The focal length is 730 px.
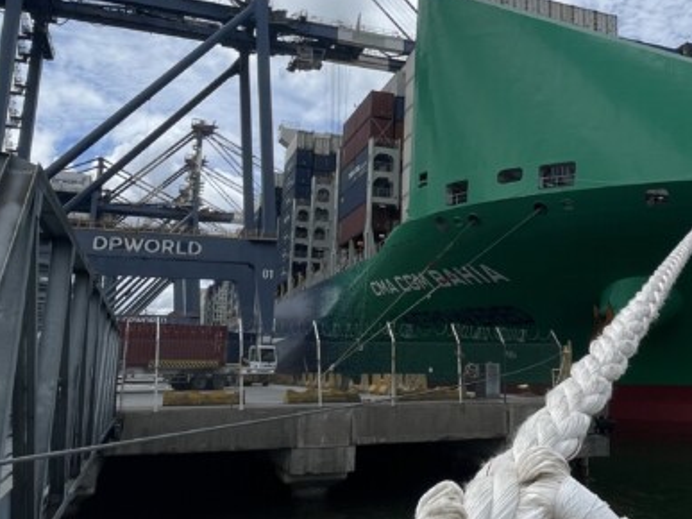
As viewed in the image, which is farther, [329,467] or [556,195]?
[556,195]

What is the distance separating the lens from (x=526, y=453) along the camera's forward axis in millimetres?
1935

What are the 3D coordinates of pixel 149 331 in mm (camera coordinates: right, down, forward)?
(-9198, 3535, 38403)

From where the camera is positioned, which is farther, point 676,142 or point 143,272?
point 143,272

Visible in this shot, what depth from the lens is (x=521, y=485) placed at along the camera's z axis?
1.85 m

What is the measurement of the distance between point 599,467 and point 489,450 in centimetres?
250

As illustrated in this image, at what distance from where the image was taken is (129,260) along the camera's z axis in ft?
67.9

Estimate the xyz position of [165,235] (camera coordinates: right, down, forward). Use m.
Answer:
(-4.65, -0.66, 21.10)

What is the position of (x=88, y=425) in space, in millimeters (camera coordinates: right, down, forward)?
(-2811, 1876, 9055)

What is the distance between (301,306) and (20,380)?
2737 centimetres

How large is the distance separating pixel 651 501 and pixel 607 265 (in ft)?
19.6

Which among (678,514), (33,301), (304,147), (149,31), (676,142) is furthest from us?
(304,147)

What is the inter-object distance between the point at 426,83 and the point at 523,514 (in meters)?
17.4

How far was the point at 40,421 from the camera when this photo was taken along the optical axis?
18.8ft

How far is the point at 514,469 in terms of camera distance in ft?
6.18

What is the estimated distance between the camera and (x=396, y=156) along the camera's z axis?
26.7 meters

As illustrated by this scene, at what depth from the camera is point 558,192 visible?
14.3 m

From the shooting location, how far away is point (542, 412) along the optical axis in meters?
2.48

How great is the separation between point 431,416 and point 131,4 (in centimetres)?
2016

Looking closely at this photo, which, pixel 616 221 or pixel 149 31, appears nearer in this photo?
pixel 616 221

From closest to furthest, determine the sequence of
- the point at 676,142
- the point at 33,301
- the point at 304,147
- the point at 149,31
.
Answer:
the point at 33,301 → the point at 676,142 → the point at 149,31 → the point at 304,147

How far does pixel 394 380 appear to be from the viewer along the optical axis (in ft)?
36.9

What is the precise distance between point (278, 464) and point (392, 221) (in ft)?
50.2
